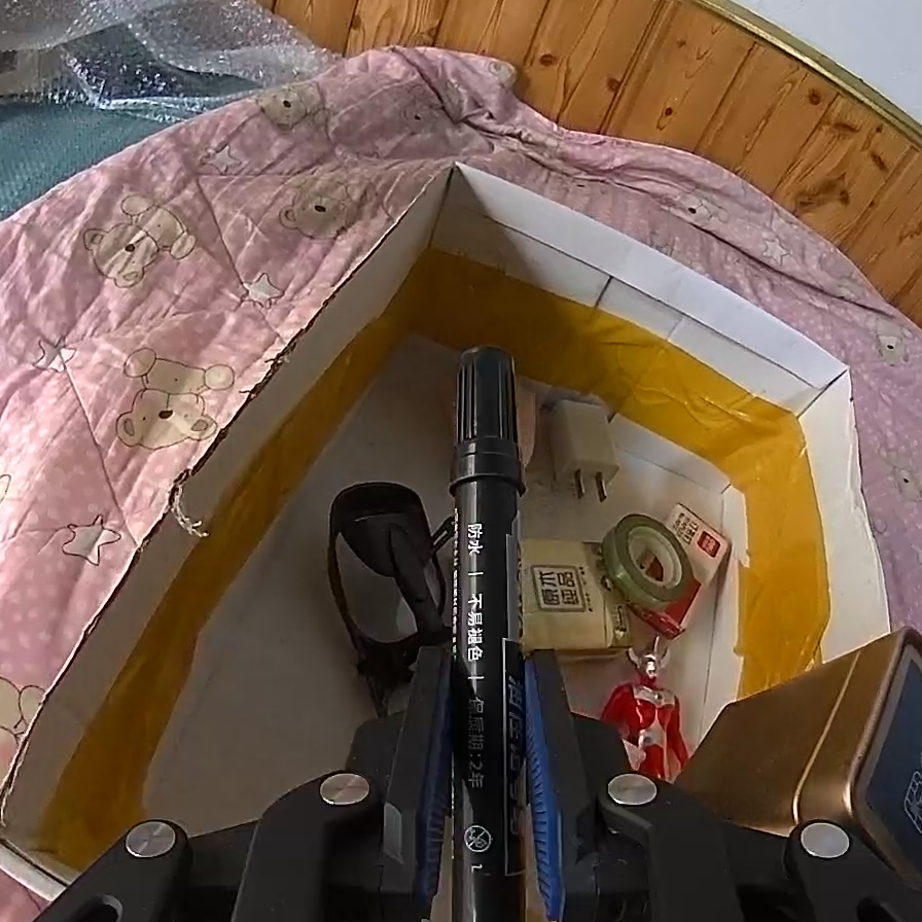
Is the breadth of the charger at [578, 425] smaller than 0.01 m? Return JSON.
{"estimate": false}
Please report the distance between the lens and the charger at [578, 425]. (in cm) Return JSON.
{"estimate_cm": 33.7}
